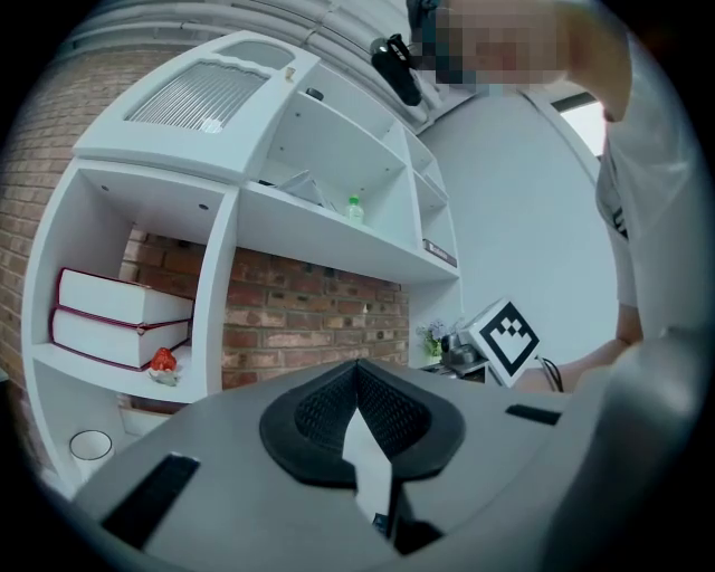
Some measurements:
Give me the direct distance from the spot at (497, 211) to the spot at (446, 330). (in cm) Best guess: 77.1 cm.
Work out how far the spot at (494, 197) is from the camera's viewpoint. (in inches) Approximately 29.7 in.
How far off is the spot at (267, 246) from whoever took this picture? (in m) Approximately 0.371 m.
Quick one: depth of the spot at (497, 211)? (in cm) Around 73.9 cm.
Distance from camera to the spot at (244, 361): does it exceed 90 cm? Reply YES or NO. NO
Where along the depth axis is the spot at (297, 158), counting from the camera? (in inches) Close to 17.9 in.
